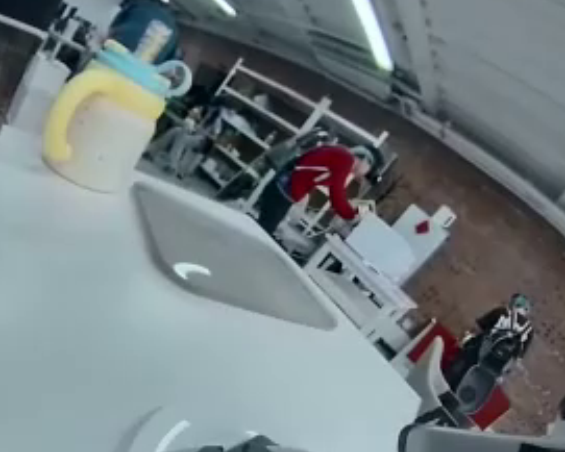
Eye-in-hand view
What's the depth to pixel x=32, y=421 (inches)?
about 4.1 in

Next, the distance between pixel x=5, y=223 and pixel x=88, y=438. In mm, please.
about 192 mm

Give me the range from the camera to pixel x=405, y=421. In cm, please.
about 41.2 cm

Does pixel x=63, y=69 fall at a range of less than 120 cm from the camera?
no

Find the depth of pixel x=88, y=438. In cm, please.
about 11.8 cm

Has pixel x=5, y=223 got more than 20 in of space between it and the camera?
no

